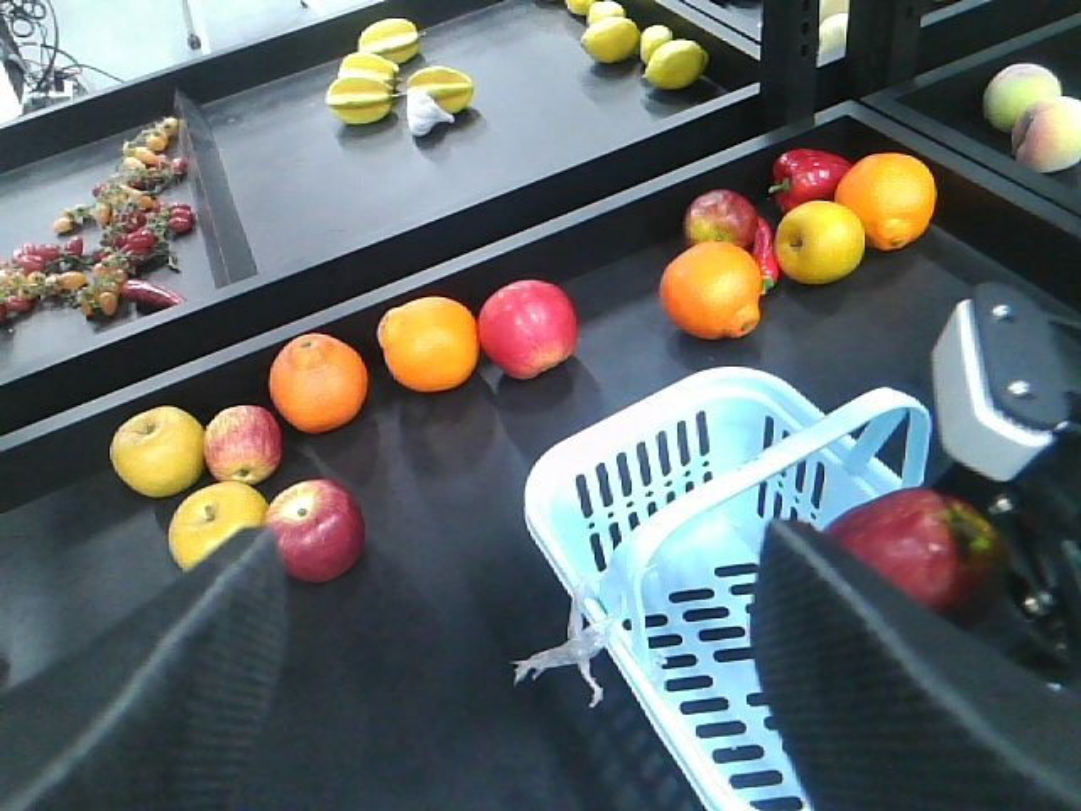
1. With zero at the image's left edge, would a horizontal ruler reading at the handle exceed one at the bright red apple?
yes
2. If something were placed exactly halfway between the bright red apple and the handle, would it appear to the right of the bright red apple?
yes
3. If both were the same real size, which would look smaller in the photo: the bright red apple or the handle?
the bright red apple
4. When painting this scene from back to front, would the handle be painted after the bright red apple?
yes
